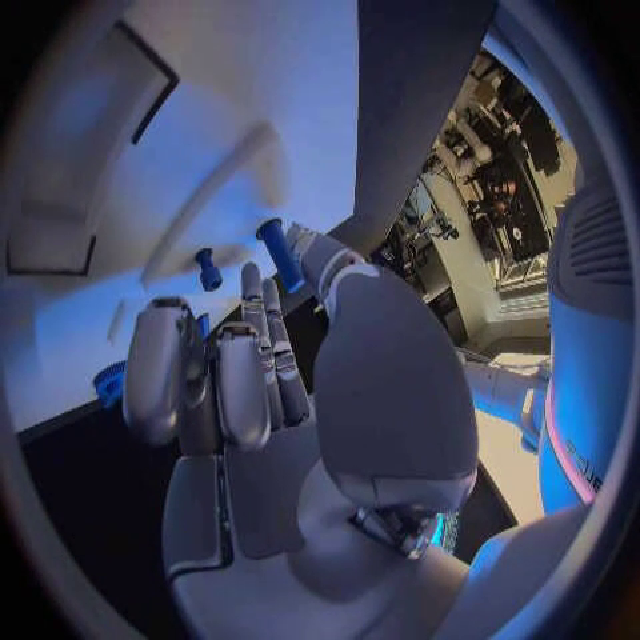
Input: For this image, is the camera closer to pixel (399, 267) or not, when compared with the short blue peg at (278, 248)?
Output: no
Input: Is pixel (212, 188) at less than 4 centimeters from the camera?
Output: no
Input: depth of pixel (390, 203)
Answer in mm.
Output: 250 millimeters
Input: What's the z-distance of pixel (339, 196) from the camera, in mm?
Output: 153 millimeters
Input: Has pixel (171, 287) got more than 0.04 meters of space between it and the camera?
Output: yes
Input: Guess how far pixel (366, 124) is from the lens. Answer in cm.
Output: 8.7 centimeters
